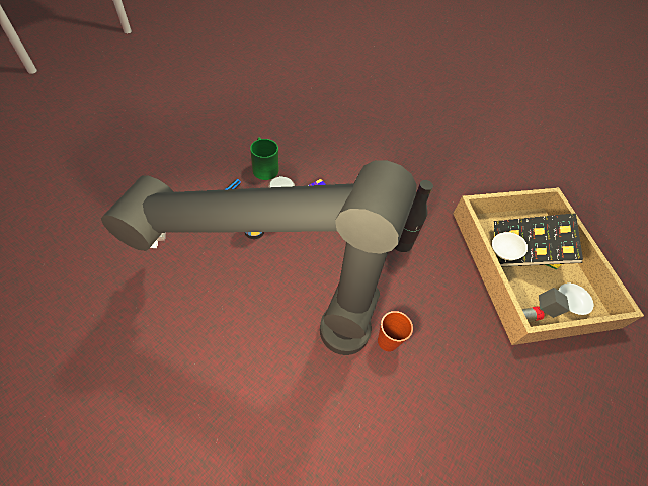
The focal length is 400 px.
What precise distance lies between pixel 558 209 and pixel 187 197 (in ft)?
3.345

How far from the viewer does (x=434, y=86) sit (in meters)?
1.506

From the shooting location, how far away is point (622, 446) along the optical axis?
2.712 feet

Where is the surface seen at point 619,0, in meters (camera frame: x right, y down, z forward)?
(1.543, -1.268, 2.073)

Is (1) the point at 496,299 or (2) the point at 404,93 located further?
(2) the point at 404,93

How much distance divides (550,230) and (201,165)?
3.213 feet

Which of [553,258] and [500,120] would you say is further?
[500,120]

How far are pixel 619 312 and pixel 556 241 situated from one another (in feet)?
0.733

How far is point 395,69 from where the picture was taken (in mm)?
1551

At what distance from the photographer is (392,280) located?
3.310 feet

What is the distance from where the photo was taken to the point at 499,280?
37.73 inches

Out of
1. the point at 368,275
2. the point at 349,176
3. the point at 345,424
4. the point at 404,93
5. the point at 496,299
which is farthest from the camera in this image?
the point at 404,93

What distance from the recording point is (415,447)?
2.609ft

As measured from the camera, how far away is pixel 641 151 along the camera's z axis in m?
1.382

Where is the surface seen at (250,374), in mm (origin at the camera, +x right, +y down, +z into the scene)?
(-158, 281, 851)

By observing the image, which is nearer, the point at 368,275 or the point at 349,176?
the point at 368,275

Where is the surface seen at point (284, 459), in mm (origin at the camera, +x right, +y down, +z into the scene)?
(-77, 417, 765)

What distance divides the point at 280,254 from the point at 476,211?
0.575 meters

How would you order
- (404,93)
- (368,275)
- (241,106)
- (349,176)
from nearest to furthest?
(368,275) < (349,176) < (241,106) < (404,93)

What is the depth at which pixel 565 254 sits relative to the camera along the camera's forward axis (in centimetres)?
97.3

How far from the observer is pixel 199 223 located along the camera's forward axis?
618mm

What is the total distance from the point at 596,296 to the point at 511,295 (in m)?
0.288

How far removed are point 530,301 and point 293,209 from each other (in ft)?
2.442
